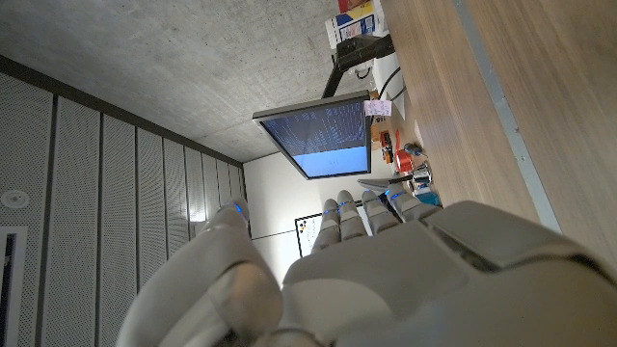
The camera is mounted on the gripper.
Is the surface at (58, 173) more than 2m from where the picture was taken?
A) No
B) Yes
A) No
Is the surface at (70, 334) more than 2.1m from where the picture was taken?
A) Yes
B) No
B) No
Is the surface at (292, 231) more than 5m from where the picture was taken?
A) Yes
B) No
B) No
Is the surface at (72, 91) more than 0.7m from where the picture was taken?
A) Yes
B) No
A) Yes
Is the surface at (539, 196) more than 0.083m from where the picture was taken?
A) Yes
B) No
A) Yes
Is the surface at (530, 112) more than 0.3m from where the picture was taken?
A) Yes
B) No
B) No
